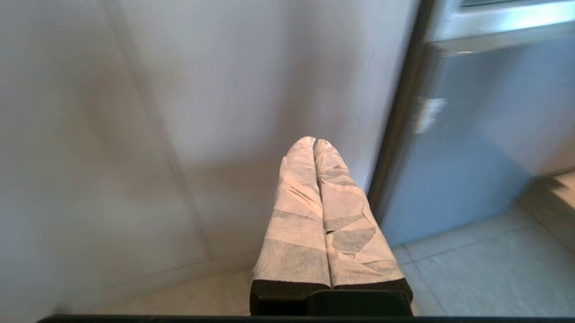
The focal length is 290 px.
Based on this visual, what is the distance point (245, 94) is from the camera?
60.1cm

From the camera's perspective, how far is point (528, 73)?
0.666 meters

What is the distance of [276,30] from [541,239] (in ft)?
4.377

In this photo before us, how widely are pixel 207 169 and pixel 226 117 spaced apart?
0.155 metres

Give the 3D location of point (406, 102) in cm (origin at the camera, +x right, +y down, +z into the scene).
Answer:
(29.4, -15.1, 71.4)

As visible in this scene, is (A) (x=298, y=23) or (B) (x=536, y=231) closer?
(A) (x=298, y=23)

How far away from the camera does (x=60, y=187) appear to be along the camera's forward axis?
0.636 m

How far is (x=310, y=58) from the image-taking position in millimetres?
586

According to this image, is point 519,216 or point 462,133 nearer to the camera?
point 462,133

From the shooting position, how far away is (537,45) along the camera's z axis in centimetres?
61.4

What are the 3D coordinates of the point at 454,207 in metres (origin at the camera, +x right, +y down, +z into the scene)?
(0.612, 0.159, 1.061)

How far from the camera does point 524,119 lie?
789 millimetres

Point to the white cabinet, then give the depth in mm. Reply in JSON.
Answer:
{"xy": [179, 112], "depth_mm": 591}

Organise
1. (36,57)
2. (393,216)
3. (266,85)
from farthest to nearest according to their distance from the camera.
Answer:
1. (393,216)
2. (266,85)
3. (36,57)

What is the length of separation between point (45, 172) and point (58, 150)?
0.068m

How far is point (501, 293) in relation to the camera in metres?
1.032

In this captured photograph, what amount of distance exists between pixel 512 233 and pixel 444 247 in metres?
0.300

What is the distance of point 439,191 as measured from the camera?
937mm
